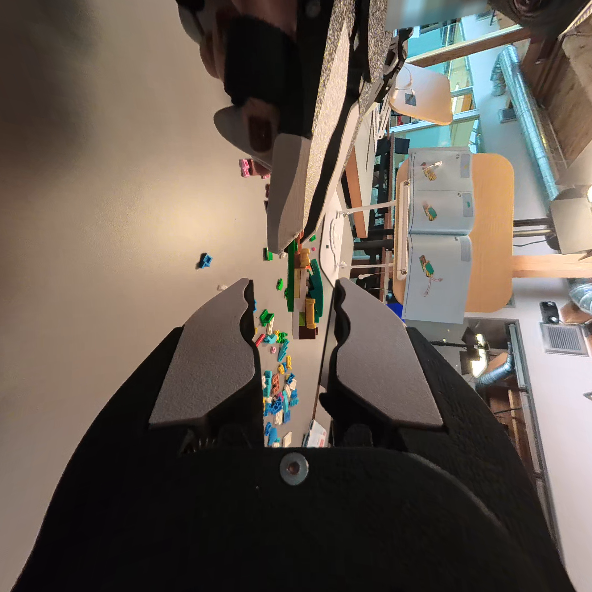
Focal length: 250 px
- Could you estimate how far the point at (329,147) is from the camera in inches?
- 5 in
- How far is the point at (483,391) from me, looking through this camera in inches?
- 164 in
- Range to the point at (362,215) in inches?
- 31 in
- Distance of the point at (42,398) from the lens in inches?
- 5 in
